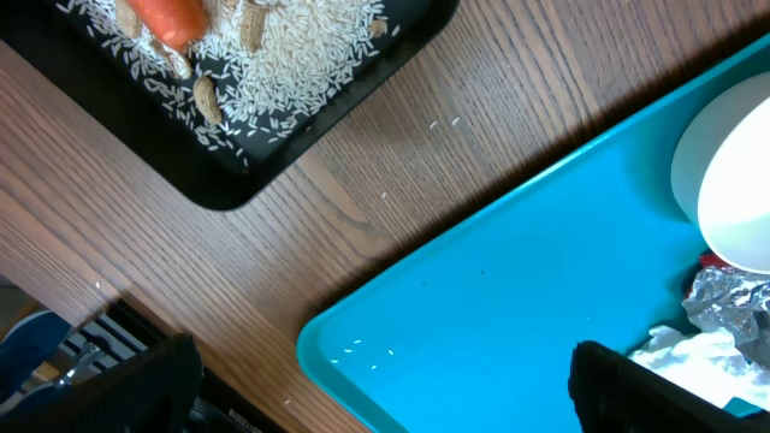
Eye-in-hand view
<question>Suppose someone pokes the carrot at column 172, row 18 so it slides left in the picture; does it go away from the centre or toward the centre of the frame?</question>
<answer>away from the centre</answer>
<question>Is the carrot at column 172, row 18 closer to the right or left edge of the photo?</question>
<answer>left</answer>
